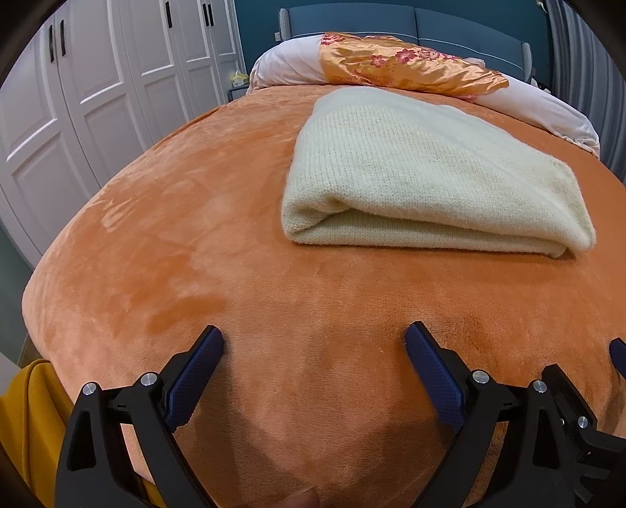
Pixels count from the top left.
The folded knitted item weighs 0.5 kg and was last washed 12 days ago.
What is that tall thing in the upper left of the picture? It is a white wardrobe with panelled doors and dark handles.
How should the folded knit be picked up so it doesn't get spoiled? Lift it gently with support from underneath so it stays folded and the knit doesn't snag or stretch.
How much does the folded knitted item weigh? 0.5 kg
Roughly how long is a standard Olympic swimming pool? 50 metres
Compare the depth of the cream sweater at [430, 176] and the orange bedspread at [196, 242]; which is closer to the camera? the cream sweater
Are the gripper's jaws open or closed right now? They are open.
